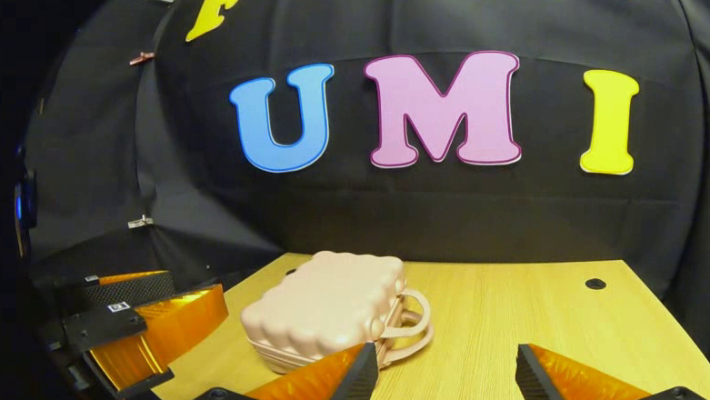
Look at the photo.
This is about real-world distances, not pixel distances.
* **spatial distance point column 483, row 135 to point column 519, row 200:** 205 mm
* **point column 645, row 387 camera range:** 178 mm
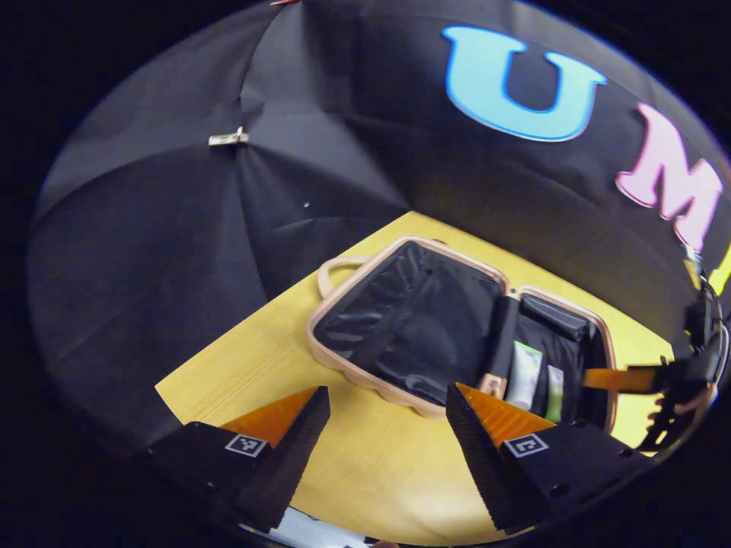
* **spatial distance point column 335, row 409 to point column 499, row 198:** 537 mm
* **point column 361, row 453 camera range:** 203 mm
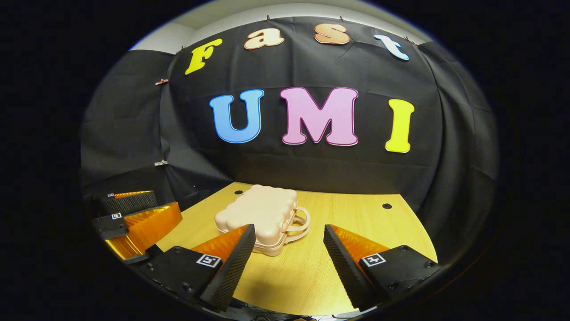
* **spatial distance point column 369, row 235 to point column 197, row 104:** 1165 mm
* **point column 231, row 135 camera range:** 734 mm
